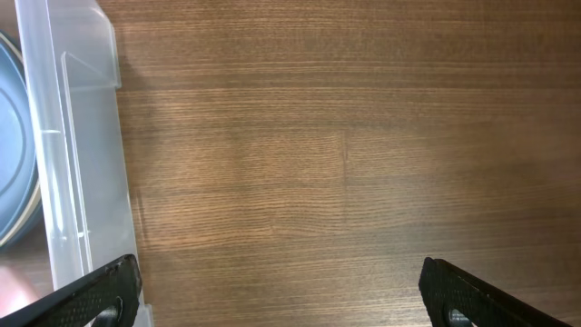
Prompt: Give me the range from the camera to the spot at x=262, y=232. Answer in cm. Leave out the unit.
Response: 28.3

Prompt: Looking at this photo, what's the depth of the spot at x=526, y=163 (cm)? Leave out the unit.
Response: 31.9

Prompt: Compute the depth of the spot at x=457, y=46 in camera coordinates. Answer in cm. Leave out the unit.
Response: 31.3

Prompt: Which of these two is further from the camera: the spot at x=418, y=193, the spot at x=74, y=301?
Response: spot at x=418, y=193

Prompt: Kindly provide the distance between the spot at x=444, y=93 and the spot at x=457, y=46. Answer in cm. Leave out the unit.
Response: 5.3

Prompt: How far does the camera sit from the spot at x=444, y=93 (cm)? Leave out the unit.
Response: 30.9

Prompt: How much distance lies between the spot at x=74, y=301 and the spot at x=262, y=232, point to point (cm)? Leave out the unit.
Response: 22.3

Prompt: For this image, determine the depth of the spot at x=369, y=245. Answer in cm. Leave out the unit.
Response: 29.6

